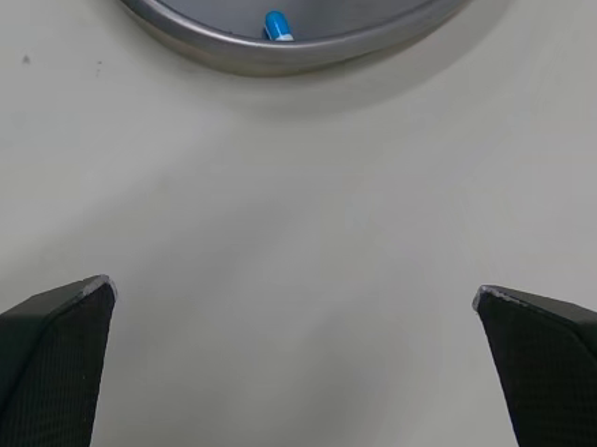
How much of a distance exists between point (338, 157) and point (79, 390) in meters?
0.123

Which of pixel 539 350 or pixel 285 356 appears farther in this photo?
pixel 285 356

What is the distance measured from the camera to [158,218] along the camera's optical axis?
16.2 cm

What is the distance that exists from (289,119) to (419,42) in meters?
0.060

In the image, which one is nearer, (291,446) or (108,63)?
(291,446)

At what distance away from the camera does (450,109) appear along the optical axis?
197 mm

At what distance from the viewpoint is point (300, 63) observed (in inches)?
6.67

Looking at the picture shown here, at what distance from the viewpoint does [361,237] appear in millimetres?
173

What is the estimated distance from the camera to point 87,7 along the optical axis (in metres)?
0.178

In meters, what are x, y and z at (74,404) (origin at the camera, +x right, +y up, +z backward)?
(-0.033, -0.026, -0.074)

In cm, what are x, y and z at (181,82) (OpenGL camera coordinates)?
(-3.9, 4.7, -17.7)

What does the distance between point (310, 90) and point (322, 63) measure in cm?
1.5

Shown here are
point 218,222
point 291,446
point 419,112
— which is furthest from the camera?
point 419,112

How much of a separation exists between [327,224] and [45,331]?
114 mm

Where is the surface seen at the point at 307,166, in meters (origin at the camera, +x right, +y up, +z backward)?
(0.003, 0.018, -0.178)

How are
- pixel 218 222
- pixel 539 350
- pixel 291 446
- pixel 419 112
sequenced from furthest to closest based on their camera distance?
pixel 419 112 > pixel 218 222 > pixel 291 446 > pixel 539 350

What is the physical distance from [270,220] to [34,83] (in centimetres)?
8.7

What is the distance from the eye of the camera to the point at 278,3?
194 mm

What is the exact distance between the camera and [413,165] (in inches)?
7.34

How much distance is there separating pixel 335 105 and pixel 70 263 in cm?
10.2

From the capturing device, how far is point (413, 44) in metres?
0.202

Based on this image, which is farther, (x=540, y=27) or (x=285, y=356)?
(x=540, y=27)

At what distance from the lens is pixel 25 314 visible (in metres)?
0.071
